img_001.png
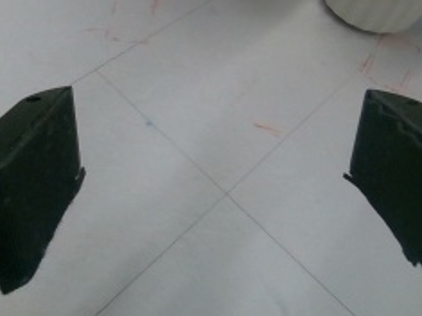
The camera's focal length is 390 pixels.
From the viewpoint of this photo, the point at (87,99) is 7 inches away.
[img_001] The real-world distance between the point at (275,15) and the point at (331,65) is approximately 2 inches.
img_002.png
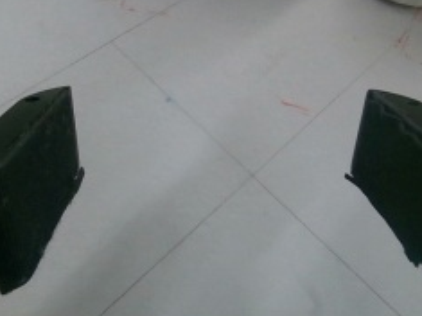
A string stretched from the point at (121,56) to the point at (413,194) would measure 5 inches.
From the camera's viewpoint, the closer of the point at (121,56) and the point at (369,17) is the point at (121,56).
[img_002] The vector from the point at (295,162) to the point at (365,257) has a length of 2 inches.
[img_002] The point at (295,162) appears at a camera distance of 7 inches.
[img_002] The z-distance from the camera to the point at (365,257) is 6 inches.
